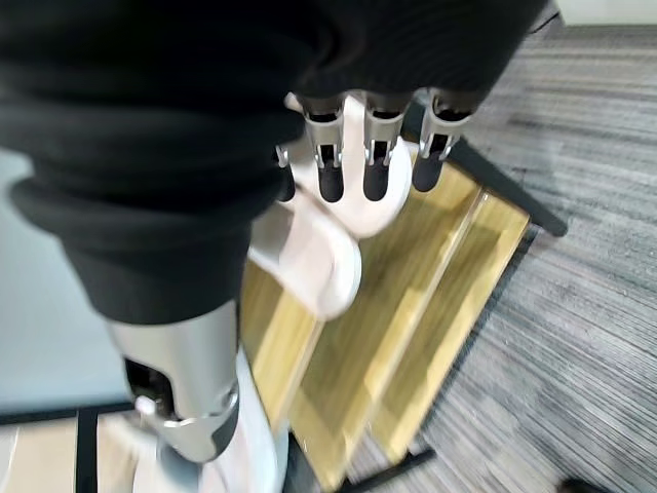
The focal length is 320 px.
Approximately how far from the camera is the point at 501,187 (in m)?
0.398

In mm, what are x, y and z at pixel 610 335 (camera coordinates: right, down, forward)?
(461, 112, 502)

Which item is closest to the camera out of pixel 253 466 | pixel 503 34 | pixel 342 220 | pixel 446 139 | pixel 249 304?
pixel 503 34

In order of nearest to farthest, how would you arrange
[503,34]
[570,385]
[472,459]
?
1. [503,34]
2. [570,385]
3. [472,459]

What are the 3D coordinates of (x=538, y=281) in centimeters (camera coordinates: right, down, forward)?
(40.5, 3.3, 58.8)

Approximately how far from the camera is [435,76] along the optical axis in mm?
68

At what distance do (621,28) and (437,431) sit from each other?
0.821m

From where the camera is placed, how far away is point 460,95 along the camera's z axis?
0.269ft

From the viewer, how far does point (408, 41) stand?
2.25 inches

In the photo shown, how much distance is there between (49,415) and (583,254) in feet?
2.831

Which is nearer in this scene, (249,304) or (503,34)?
(503,34)

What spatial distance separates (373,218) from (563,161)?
1.732 ft

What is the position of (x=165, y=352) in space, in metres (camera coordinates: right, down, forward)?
(-0.025, 0.015, 0.054)

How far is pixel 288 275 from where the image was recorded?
0.349m

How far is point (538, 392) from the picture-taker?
22.15 inches

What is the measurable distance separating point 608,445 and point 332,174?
62.9 centimetres

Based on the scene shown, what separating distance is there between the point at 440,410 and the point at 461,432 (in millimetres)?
54

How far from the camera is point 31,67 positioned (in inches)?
1.40

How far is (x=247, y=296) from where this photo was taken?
0.477m

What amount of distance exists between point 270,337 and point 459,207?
0.982ft

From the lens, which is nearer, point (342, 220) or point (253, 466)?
point (342, 220)

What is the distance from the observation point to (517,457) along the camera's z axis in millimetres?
572

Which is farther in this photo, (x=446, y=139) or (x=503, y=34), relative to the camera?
(x=446, y=139)
